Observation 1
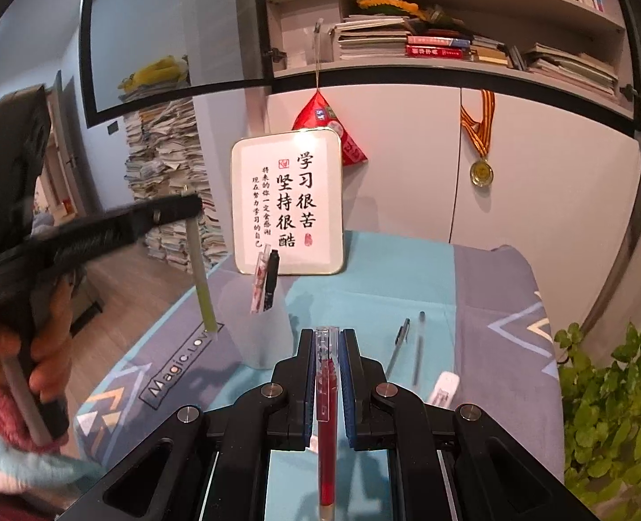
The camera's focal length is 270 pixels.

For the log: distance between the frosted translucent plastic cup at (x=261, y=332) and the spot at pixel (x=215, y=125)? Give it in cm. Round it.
~72 centimeters.
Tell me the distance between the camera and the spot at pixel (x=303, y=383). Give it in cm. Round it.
~8 centimeters.
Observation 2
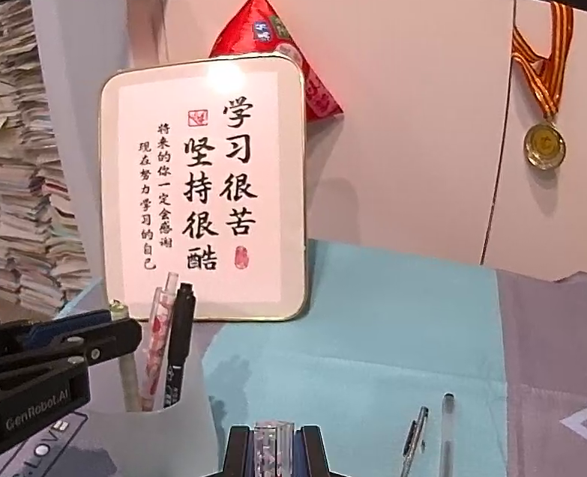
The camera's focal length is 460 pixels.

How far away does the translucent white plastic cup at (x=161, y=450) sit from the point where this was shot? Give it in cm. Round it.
~23 centimeters.
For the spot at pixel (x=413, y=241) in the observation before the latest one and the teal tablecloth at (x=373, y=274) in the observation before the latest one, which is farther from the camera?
The spot at pixel (x=413, y=241) in the observation before the latest one.
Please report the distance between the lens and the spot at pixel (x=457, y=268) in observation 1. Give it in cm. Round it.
~43 centimeters.
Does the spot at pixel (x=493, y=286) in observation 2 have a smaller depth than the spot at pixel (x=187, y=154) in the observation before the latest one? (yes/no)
Yes.
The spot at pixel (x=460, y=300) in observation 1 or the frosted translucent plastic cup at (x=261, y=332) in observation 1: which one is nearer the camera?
The frosted translucent plastic cup at (x=261, y=332) in observation 1.
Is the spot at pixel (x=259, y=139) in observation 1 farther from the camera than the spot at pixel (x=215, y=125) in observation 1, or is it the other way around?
The spot at pixel (x=215, y=125) in observation 1.
